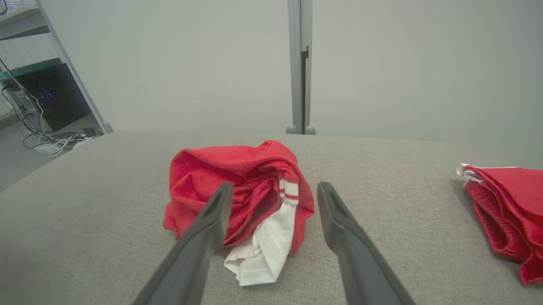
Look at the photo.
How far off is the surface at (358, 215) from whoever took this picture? Approximately 26.1 cm.
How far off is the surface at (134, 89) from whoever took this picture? Approximately 89.5 cm.
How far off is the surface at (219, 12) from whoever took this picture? Approximately 63.6 cm.
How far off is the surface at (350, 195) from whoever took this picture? Approximately 28.9 cm.
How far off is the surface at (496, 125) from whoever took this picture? Approximately 60.6 cm.
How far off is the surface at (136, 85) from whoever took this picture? Approximately 88.2 cm.
